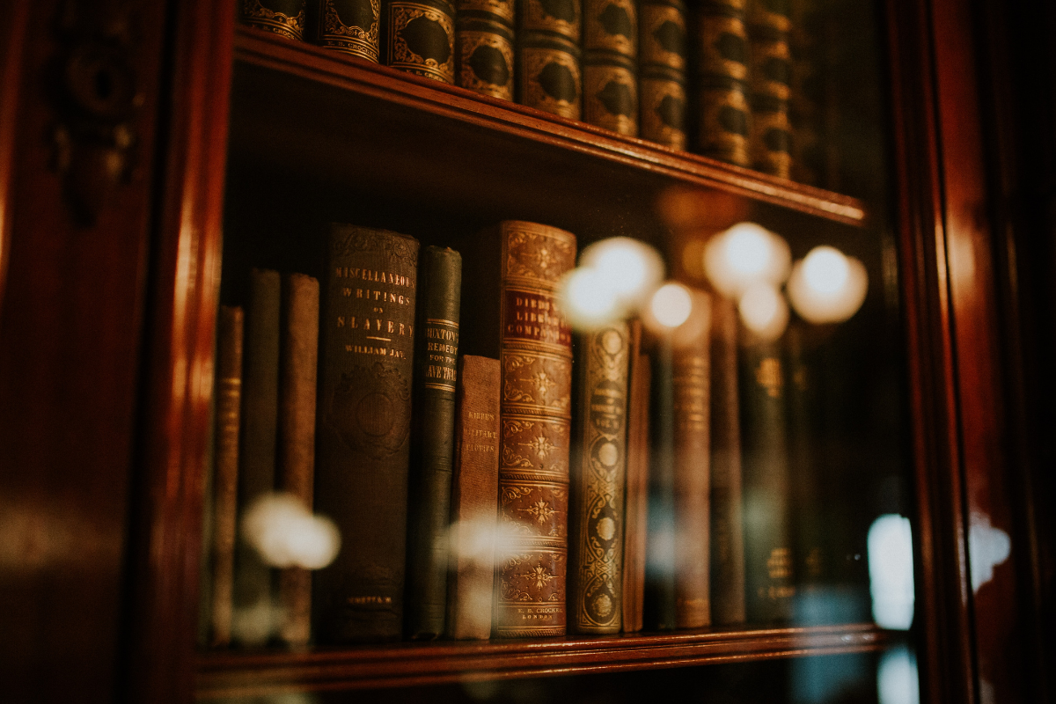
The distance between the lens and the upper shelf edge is 61 centimetres.
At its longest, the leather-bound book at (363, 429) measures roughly 20 centimetres.
